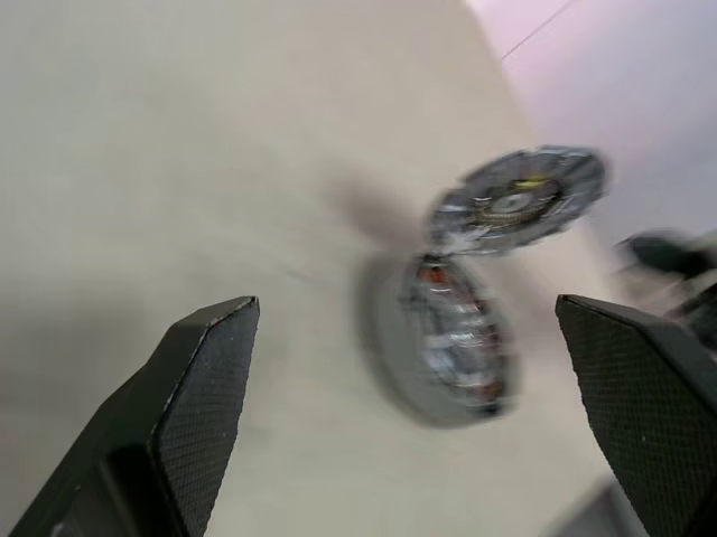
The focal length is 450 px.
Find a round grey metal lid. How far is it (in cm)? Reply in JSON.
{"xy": [521, 198], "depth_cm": 22.2}
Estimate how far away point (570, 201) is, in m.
0.224
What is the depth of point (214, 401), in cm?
7.5
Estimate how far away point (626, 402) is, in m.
0.076
